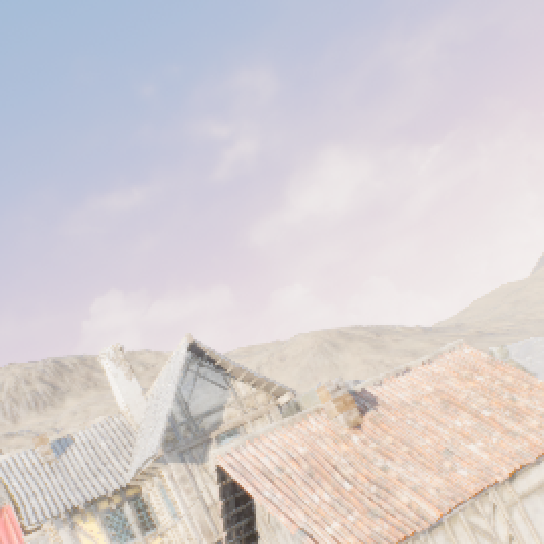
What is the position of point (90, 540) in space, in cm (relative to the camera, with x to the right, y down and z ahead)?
(-625, 933, 2093)

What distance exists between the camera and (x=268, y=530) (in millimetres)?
14486

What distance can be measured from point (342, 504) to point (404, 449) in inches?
86.2

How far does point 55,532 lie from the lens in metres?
21.6

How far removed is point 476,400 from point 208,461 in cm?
837

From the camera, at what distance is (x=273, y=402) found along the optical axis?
68.4 ft

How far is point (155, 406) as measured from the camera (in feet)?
71.0

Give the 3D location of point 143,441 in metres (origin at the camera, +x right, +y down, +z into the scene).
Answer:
(-4.50, 6.05, 21.86)

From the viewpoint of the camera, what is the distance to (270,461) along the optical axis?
13297 mm

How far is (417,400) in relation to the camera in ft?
49.7

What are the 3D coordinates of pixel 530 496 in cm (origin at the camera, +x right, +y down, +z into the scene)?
(526, 464, 1268)

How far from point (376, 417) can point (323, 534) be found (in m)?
3.94

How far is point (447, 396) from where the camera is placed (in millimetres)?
15182

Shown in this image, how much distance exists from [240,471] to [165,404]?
6704mm

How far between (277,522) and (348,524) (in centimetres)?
296

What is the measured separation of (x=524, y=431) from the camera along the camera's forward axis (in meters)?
13.8

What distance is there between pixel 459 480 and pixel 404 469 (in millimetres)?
1085

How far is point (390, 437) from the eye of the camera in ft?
45.4
